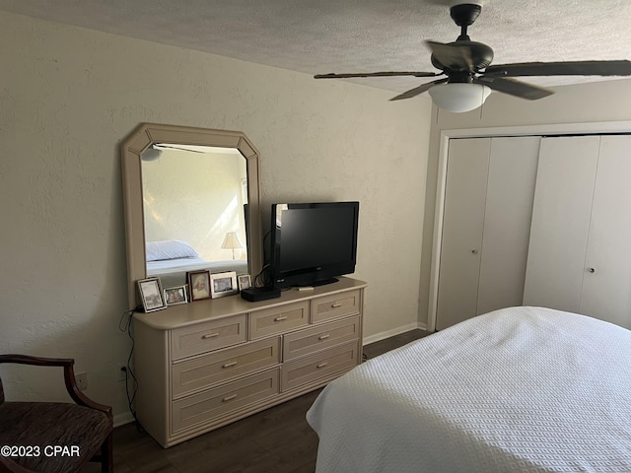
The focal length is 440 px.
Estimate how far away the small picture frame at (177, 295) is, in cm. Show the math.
Opposite edges: (164, 297), (187, 293)
True span ≈ 15.0 cm
Span in the image = √((187 − 164)² + (297 − 293)²) = 23 px
Distance = focal length × true span ÷ span in the image = 440 × 15.0 ÷ 23 = 287.0 cm
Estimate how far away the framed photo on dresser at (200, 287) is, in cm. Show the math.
Opposite edges: (199, 270), (199, 300)
True span ≈ 20.4 cm
Span in the image = 300 − 270 = 30 px
Distance = focal length × true span ÷ span in the image = 440 × 20.4 ÷ 30 = 299.2 cm
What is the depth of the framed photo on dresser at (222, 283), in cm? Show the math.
Opposite edges: (210, 286), (237, 283)
True span ≈ 19.2 cm
Span in the image = √((237 − 210)² + (286 − 283)²) = 27 px
Distance = focal length × true span ÷ span in the image = 440 × 19.2 ÷ 27 = 312.9 cm
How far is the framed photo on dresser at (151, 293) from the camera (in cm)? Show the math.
Opposite edges: (147, 278), (155, 311)
True span ≈ 21.1 cm
Span in the image = √((155 − 147)² + (311 − 278)²) = 34 px
Distance = focal length × true span ÷ span in the image = 440 × 21.1 ÷ 34 = 273.1 cm
